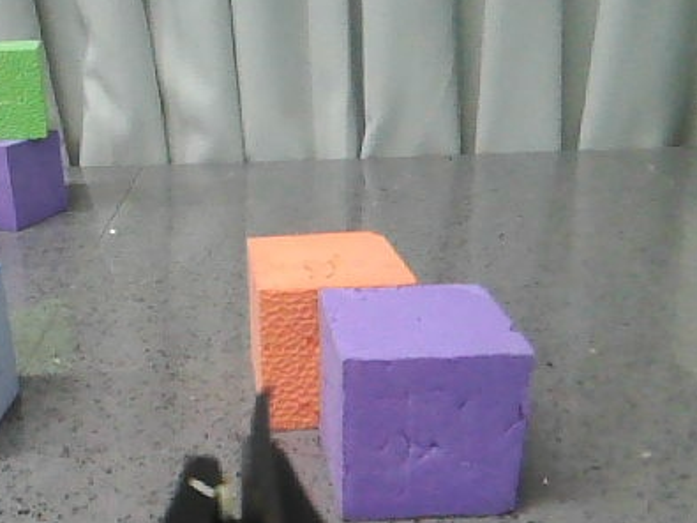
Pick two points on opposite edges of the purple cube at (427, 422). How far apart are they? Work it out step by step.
Actual size ≈ 7.9 cm
Edges: (427, 287), (427, 515)
Size in pixels = 515 - 287 = 228 px
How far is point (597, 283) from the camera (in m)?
0.472
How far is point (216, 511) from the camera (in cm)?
9.6
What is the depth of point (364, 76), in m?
0.757
